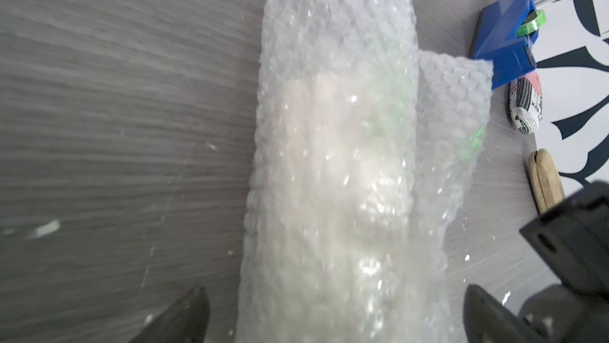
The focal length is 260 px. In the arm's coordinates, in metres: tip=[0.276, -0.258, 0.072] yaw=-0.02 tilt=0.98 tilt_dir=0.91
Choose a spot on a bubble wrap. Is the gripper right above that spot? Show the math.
Bubble wrap: pixel (340, 132)
Where the gripper would land: (260, 283)
Offset right in the image ~ -0.006 m (measured parallel to the ground, though from here the point appears right of the landing spot)
Offset up in the image ~ 0.056 m
Image right, in the arm's axes = (cos(yaw), sin(yaw)) = (cos(-0.02), sin(-0.02)) = (1.000, -0.020)
Image up, in the arm's axes = (-sin(yaw), cos(yaw)) = (0.020, 1.000)
Move = offset right * image right + offset up * image up = -0.006 * (1.000, -0.020) + 0.056 * (0.020, 1.000) = (-0.005, 0.056) m
Goal = tip + move = (0.276, -0.258) + (-0.005, 0.056) = (0.271, -0.202) m
Length of the move = sqrt((-0.005)**2 + 0.056**2) = 0.056 m
Lined up (within 0.02 m)? 0.056 >= 0.02, so no
